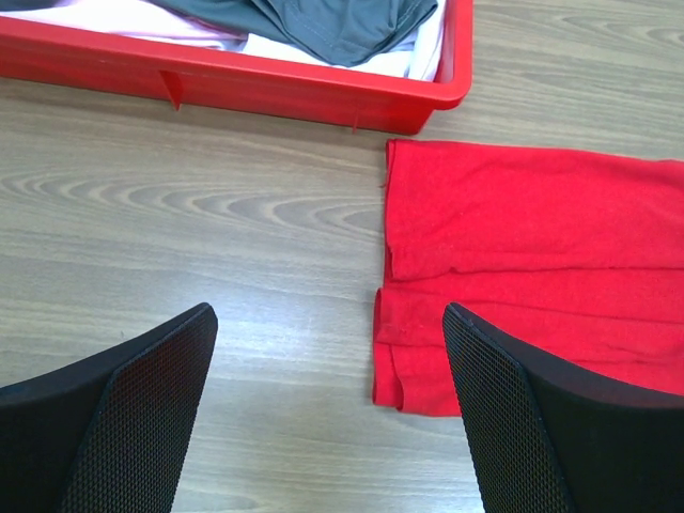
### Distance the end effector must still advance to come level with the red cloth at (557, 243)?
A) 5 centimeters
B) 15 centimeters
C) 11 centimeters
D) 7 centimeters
B

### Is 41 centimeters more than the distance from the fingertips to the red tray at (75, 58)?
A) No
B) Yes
B

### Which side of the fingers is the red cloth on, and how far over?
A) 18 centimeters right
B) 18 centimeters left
A

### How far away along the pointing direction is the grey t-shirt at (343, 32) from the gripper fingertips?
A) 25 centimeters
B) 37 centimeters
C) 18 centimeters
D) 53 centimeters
A

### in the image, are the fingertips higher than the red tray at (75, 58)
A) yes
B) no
B

